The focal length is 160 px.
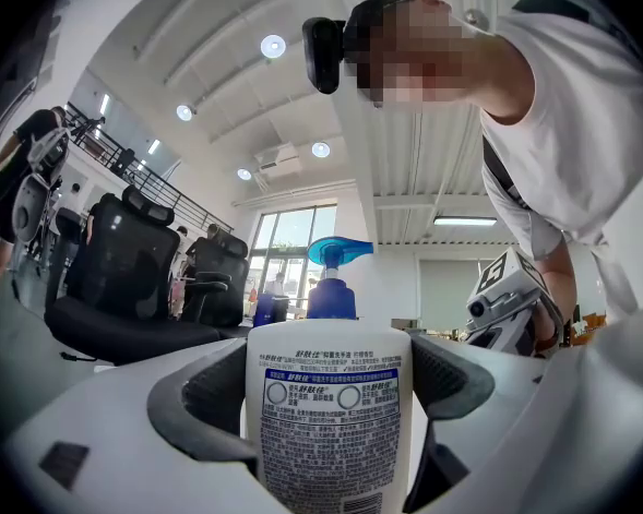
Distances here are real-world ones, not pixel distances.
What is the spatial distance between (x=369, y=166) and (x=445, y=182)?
1.202 metres

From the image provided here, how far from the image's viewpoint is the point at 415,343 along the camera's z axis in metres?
0.083

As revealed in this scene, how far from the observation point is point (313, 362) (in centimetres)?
7.0

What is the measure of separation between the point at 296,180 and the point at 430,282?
17.661 feet

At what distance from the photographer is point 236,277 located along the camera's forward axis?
4.170 ft

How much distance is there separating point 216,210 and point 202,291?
599.1cm

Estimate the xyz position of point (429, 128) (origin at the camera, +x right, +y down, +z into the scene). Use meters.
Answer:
(1.221, -1.491, 1.380)

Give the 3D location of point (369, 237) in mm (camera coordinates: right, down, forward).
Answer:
(1084, -449, 3605)

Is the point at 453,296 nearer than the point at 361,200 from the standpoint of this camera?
No

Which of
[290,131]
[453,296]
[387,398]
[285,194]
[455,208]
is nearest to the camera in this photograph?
[387,398]

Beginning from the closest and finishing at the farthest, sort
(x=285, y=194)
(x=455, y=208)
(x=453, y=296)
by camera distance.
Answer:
(x=455, y=208)
(x=453, y=296)
(x=285, y=194)

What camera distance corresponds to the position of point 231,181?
5.754 m

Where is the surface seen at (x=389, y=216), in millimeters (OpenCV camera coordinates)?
(1359, -821, 3108)

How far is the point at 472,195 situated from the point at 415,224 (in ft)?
4.140

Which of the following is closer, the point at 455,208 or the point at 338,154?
the point at 455,208

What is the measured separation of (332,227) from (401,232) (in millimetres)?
2319

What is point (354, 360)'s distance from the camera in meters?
0.071

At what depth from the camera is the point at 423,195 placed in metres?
2.444

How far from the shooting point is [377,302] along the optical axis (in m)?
3.940

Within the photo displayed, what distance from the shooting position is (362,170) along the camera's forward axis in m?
1.995

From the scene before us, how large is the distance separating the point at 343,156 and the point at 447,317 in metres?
5.316

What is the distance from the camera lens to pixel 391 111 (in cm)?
134.9

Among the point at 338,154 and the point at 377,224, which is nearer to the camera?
the point at 377,224
